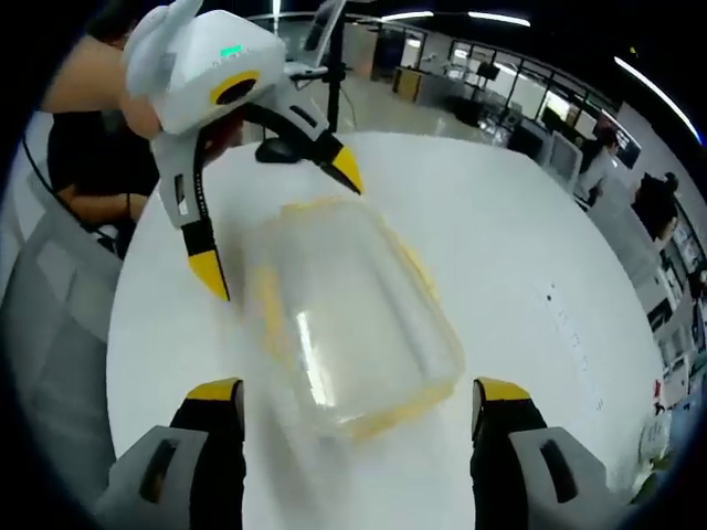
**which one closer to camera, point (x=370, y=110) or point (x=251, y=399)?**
point (x=251, y=399)

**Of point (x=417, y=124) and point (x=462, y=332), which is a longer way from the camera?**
point (x=417, y=124)

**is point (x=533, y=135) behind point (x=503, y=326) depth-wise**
yes

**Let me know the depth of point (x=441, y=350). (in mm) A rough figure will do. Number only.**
205

